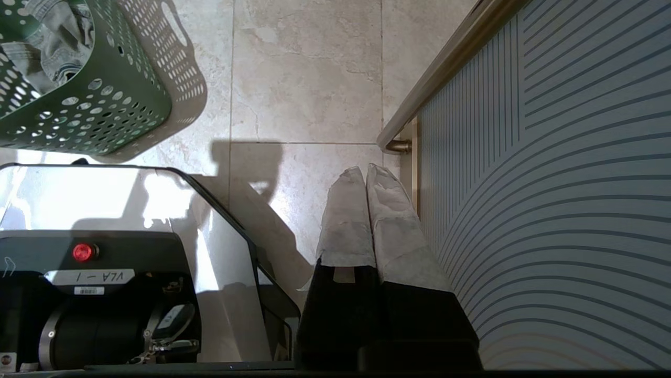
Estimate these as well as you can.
What's the 3D distance the basket at (x=89, y=99) to point (x=44, y=142) (centimetres)? Roughly is fine. Spell it out.

Twelve centimetres

camera to the basket at (x=89, y=99) distance pls
I need it in centimetres. Roughly is fine. Spell it out.

Forty-seven centimetres

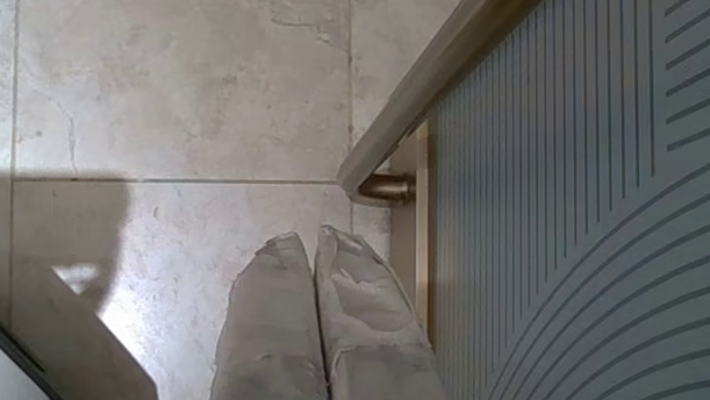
What's the 3D distance point (x=524, y=251) to point (x=691, y=393) (centimetres)? Roughly is fine. Spell it out.

Seventeen centimetres

camera to point (x=524, y=251) distance pls
I need it in centimetres. Roughly is fine. Spell it out.

Forty-six centimetres

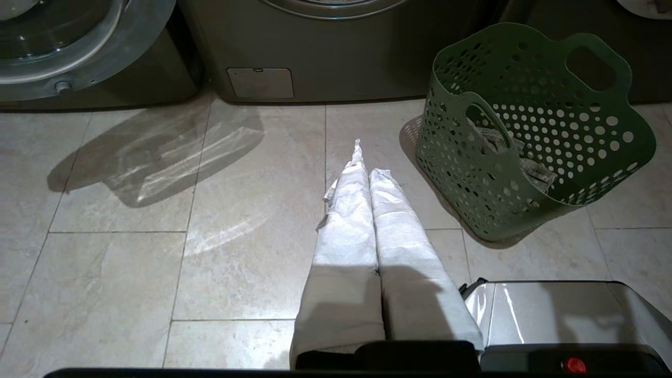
What's the 3D distance point (x=235, y=157) to point (x=256, y=342) (centimetres)? Roughly is fine. Spell it out.

Forty-six centimetres

camera to point (x=256, y=342) distance pls
I need it in centimetres. Roughly is fine. Spell it out.

Seventy-one centimetres

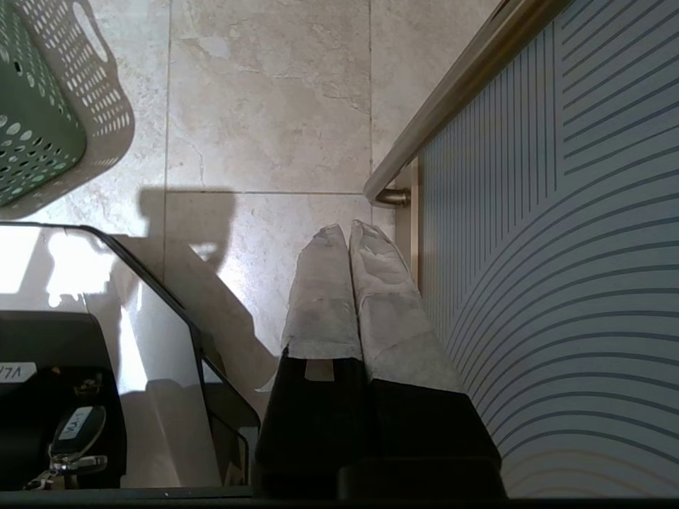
What's the 3D distance the striped panel at (x=598, y=247) to point (x=131, y=129) (centimetres)? Roughly is fine. Spell it out.

Sixty-eight centimetres

camera to the striped panel at (x=598, y=247) distance pls
I need it in centimetres. Roughly is fine. Spell it out.

Twenty-eight centimetres

